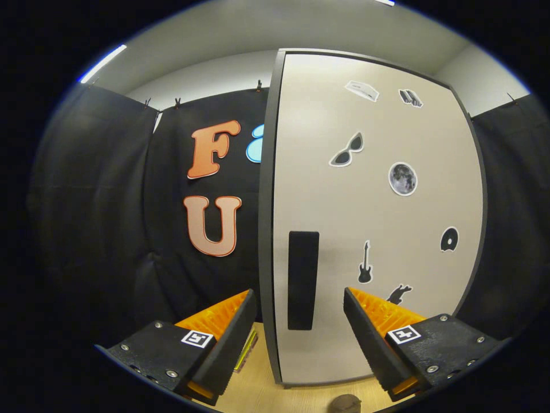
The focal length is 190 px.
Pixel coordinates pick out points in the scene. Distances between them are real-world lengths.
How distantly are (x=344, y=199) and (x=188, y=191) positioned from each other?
796 mm

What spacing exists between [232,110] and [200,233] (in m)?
0.701

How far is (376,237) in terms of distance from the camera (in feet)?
0.627

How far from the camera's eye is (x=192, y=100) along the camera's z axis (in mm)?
906

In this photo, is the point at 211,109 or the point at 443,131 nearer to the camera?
the point at 443,131

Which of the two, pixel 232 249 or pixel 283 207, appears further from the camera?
pixel 232 249

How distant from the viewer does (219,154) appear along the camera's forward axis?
81.1cm

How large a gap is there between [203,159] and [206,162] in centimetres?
3.0

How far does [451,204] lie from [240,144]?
799mm

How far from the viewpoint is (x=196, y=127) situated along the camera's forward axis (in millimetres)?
861

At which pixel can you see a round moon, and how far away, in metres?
(403, 178), 0.188 metres

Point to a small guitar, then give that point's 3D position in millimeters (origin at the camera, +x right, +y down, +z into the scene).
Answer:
(364, 267), at (103, 82, 192)

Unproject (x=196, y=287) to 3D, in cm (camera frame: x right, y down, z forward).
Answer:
(-39.8, 44.3, 78.2)

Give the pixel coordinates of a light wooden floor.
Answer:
(268,396)

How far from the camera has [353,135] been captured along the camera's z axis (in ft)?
0.650

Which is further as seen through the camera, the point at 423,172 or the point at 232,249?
the point at 232,249

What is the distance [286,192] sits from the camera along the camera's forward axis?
0.206 metres

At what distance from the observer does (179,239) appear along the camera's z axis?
810 mm

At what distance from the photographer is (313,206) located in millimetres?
202

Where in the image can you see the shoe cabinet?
(377, 229)

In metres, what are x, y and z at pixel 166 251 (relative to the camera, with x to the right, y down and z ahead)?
(-0.555, 0.248, 0.811)
